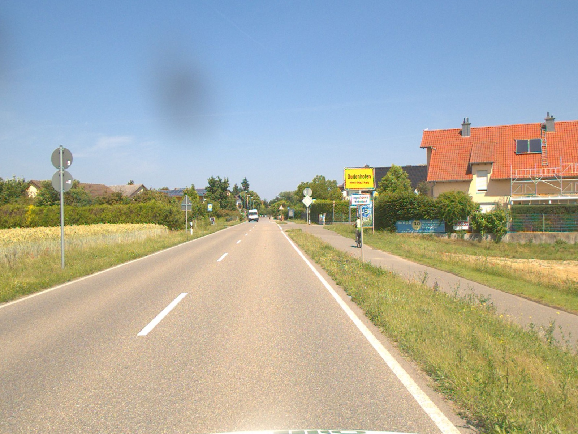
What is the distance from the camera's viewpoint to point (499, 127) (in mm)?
58634

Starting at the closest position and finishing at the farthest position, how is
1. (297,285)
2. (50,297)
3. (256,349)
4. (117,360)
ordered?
(117,360) → (256,349) → (50,297) → (297,285)

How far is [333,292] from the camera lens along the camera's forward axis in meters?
11.8

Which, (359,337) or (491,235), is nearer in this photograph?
(359,337)

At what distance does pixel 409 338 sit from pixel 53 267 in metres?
12.1

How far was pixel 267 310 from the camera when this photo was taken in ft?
31.1

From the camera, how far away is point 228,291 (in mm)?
11961

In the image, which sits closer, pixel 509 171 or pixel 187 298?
pixel 187 298

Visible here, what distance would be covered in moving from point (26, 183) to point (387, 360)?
234 feet

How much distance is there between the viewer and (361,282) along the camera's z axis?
505 inches

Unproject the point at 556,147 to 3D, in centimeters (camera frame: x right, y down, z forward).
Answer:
(2479, -615, 5404)

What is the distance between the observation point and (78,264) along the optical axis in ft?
61.6

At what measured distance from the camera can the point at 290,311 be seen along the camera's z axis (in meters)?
9.54

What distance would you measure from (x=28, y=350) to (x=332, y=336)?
3.68 meters

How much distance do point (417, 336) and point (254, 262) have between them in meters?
12.3

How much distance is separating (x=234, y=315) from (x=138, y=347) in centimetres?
239

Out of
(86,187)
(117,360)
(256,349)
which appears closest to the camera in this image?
(117,360)

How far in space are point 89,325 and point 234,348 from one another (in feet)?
9.30

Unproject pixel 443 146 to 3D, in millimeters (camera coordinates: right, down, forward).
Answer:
(15594, -6731, 58669)

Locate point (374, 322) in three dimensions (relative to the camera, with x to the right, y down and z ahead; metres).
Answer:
(1.25, 1.46, 8.51)

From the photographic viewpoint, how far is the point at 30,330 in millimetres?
8253

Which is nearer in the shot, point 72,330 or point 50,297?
point 72,330

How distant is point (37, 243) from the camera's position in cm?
1974
